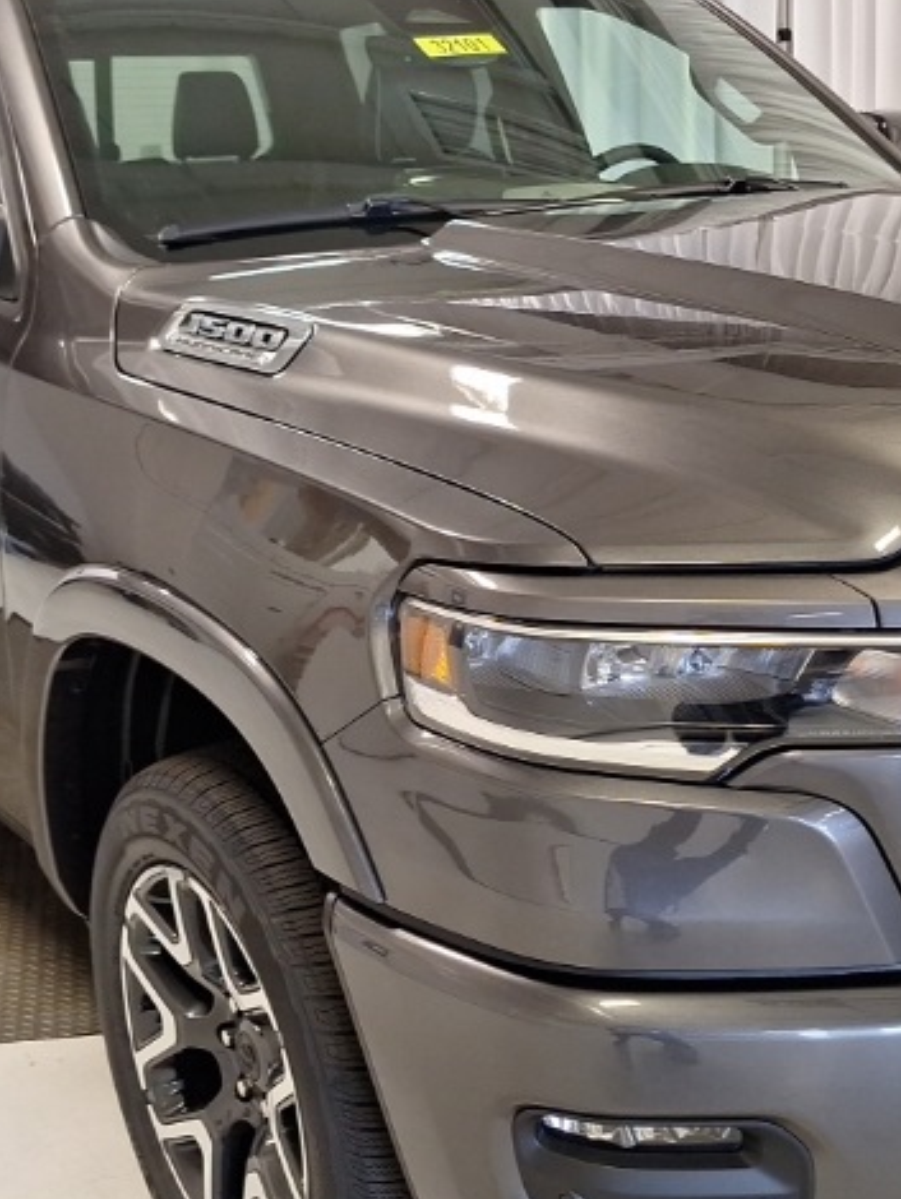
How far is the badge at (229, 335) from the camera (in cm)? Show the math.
Endpoints: (164, 331), (301, 349)
Real size ≈ 17.1 cm
Apparent size = √((301 − 164)² + (349 − 331)²) = 138 px
Focal length ≈ 1740 px
Depth = focal length × real size ÷ apparent size = 1740 × 17.1 ÷ 138 = 215.6 cm
